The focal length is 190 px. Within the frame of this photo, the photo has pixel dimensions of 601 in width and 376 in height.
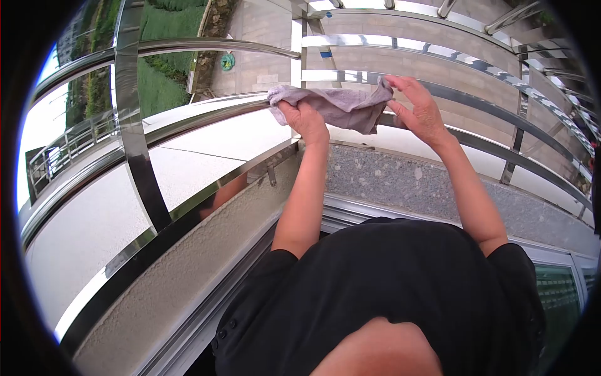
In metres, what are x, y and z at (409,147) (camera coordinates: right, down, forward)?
(0.321, -0.143, 0.575)

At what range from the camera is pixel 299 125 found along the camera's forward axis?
34.2 cm

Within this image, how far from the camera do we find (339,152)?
1.524 ft

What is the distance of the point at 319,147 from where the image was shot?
35.3cm

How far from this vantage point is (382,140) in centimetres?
62.8

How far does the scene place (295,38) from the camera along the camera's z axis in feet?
1.240

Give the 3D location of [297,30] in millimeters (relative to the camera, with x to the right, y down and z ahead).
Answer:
(-40, -403, 365)

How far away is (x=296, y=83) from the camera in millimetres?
435

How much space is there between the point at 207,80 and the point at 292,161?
31.791 ft

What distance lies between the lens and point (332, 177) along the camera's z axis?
1.646 feet

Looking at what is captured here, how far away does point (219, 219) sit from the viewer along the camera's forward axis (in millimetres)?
292

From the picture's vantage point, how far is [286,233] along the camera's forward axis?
0.344 meters

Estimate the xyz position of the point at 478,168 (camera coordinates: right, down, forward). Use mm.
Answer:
(581, -75, 487)

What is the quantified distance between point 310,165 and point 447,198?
34.5cm

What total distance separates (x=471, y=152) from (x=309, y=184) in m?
0.555
